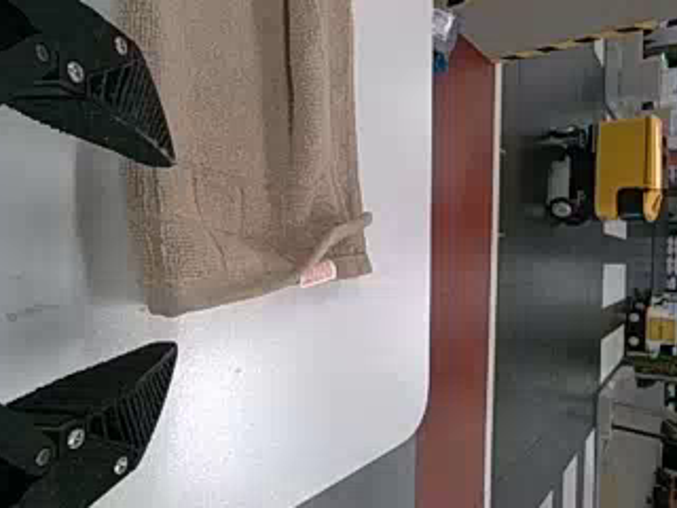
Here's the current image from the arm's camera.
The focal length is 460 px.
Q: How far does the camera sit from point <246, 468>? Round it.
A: 0.3m
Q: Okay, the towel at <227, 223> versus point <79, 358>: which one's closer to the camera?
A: point <79, 358>
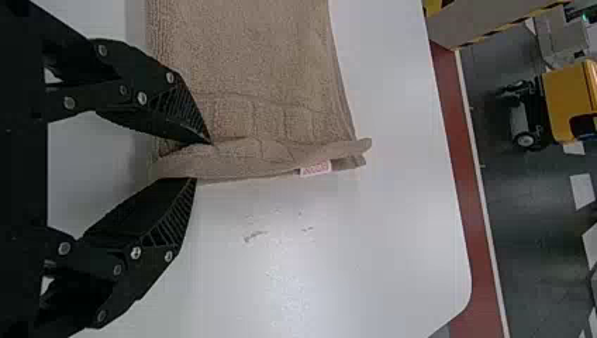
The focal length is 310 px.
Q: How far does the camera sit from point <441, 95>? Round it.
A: 2.3m
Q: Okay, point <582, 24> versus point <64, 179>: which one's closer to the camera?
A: point <64, 179>
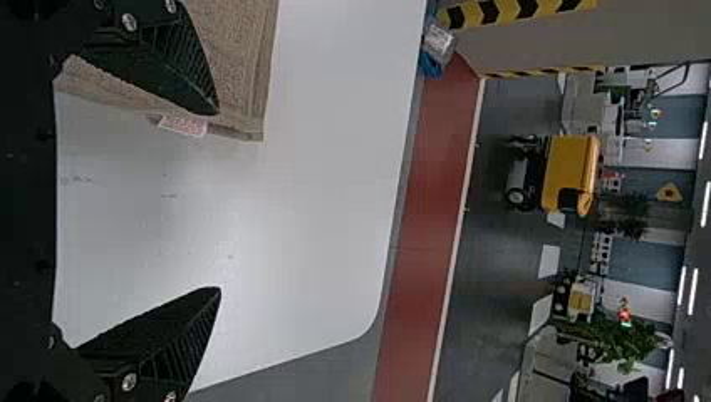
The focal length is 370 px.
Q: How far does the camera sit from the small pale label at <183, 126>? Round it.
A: 0.2m
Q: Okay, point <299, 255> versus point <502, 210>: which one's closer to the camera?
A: point <299, 255>
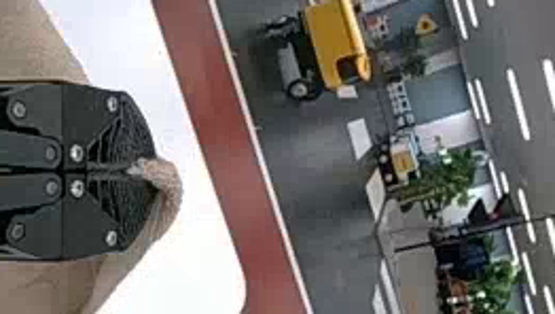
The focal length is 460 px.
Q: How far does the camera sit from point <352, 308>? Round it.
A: 4.2m
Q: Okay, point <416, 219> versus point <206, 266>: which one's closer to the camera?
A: point <206, 266>
